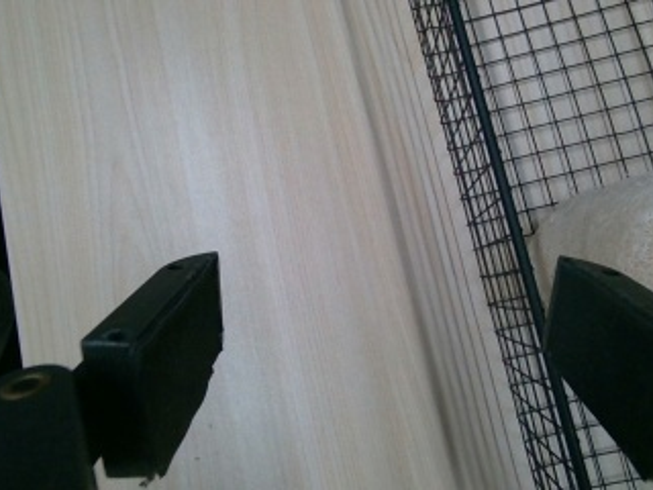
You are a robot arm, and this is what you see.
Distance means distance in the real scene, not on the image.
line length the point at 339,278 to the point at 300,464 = 9.3 cm.
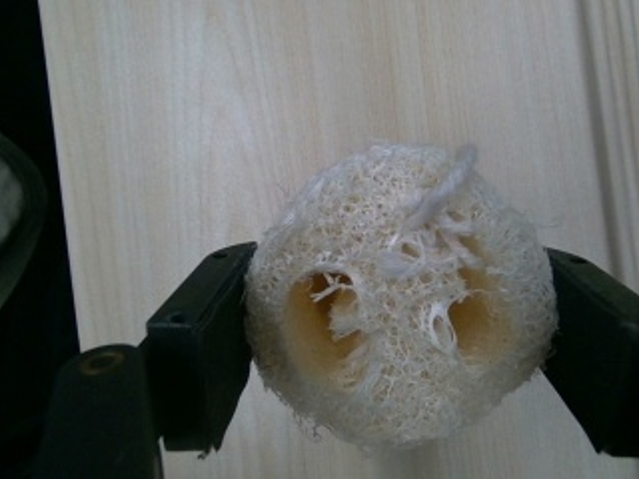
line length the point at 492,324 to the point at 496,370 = 0.8 cm.
